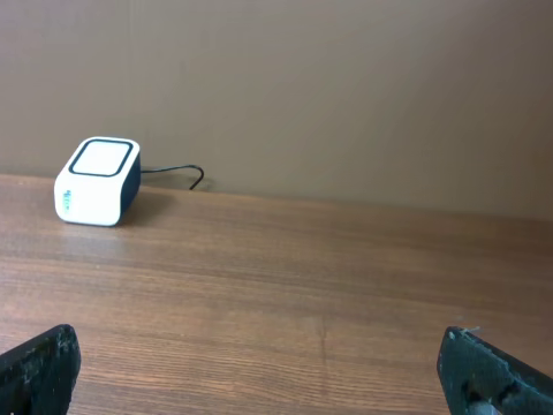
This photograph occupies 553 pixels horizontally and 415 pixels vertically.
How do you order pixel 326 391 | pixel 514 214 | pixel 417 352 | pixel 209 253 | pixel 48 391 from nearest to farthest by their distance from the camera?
pixel 48 391, pixel 326 391, pixel 417 352, pixel 209 253, pixel 514 214

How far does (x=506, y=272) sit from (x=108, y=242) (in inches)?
20.25

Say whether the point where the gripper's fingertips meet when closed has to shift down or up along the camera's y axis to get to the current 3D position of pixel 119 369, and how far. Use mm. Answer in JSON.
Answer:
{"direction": "down", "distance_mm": 97}

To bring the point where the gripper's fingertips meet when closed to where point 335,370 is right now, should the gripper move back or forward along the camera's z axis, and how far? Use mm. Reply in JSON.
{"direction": "forward", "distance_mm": 227}

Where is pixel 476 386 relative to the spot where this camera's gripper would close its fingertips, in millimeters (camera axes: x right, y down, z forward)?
(47, 4, -13)

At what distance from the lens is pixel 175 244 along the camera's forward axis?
0.471m

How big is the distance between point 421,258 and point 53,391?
492mm

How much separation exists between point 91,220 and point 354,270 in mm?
348

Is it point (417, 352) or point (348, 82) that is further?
point (348, 82)

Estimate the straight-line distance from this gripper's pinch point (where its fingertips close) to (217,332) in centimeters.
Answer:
26.8

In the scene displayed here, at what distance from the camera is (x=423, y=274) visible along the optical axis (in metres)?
0.474

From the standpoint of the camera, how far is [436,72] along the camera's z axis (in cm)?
57.2

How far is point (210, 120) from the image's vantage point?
598 millimetres

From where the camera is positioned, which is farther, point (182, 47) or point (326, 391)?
point (182, 47)

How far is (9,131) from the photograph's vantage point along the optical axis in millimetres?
600

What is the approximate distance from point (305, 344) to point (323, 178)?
1.142 ft

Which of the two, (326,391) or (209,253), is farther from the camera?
(209,253)

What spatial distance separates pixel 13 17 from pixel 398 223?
0.661 metres

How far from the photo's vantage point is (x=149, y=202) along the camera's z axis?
22.52 inches

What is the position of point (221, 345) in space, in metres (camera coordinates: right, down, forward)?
(-0.049, 0.123, 0.332)

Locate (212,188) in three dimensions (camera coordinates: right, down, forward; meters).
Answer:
(-0.112, -0.033, 0.646)

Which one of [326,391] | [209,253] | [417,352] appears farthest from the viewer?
[209,253]

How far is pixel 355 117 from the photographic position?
59.9cm

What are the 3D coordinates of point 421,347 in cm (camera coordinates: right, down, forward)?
(13.6, 13.2, 35.9)

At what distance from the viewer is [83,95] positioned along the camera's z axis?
578 mm

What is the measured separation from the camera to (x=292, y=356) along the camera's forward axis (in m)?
0.331

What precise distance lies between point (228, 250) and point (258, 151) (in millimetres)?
210
